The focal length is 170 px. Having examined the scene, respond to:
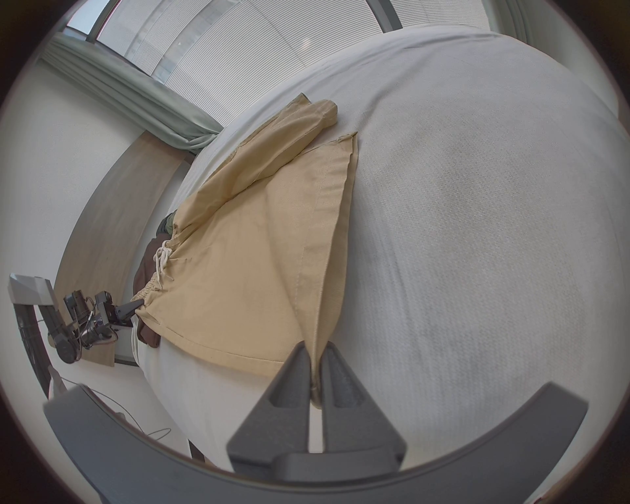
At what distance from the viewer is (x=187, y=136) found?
34.75 inches

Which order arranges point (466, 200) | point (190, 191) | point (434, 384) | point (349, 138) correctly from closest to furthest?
point (434, 384)
point (466, 200)
point (349, 138)
point (190, 191)

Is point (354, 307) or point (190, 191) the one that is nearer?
point (354, 307)

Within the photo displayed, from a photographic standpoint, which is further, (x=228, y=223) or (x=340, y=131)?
(x=228, y=223)

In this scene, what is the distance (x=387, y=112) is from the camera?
15.6 centimetres

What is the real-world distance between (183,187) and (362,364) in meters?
1.143

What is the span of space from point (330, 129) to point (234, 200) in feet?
0.586

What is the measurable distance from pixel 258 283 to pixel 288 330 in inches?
2.29

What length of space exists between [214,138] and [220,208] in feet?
3.800

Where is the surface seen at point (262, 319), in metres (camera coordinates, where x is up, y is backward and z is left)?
(-0.056, -0.133, 0.044)

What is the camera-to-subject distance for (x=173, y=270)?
276 mm

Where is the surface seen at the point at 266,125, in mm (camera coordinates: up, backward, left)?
(287, -323, 110)

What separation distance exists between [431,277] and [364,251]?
0.048 m

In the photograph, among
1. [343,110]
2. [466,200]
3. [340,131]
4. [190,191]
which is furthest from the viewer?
[190,191]

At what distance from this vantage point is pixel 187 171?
1.038 meters

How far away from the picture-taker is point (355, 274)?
0.384 feet

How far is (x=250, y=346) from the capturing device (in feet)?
0.413

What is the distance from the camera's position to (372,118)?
0.165 m

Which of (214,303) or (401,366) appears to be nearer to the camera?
(401,366)

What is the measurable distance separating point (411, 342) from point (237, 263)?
181 millimetres

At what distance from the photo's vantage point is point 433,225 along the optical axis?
0.318ft

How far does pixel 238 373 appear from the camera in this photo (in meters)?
0.134

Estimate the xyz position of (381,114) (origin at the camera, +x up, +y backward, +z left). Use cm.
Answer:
(16.4, -16.0, -8.0)
